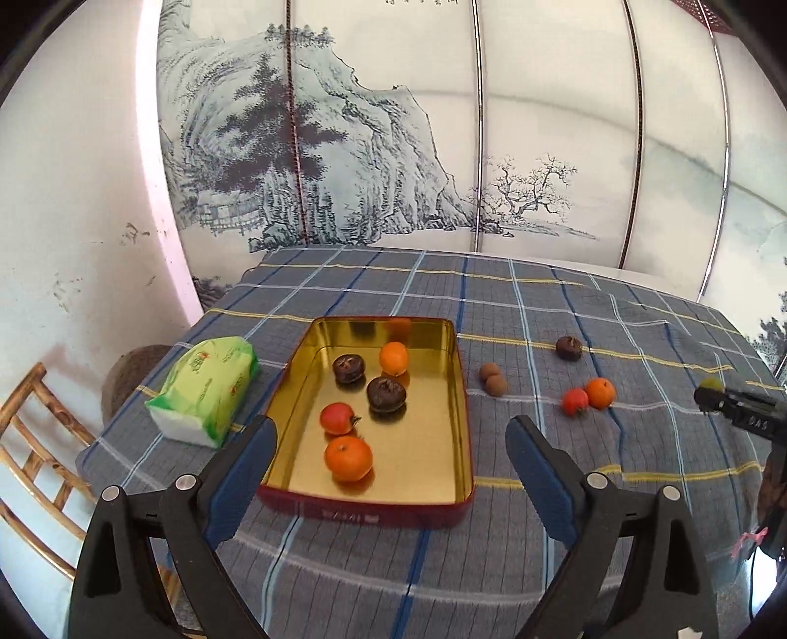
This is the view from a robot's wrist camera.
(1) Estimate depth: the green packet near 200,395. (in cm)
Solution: about 25.7 cm
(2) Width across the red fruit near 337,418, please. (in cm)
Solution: about 3.3 cm
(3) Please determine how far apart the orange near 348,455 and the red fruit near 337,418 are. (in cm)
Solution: about 4.9 cm
